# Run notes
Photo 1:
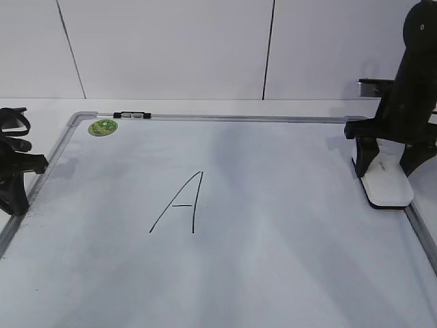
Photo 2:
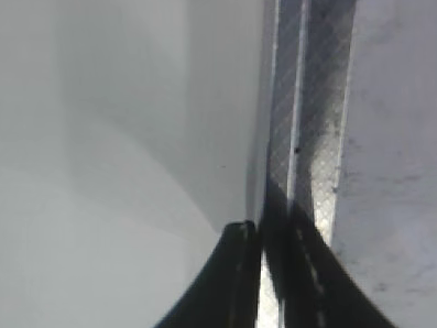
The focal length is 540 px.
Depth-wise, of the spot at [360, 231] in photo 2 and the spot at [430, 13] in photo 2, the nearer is the spot at [430, 13] in photo 2.
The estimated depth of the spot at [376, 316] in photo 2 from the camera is 8.2 centimetres.
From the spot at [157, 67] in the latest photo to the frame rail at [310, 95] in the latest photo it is 3.2 centimetres.
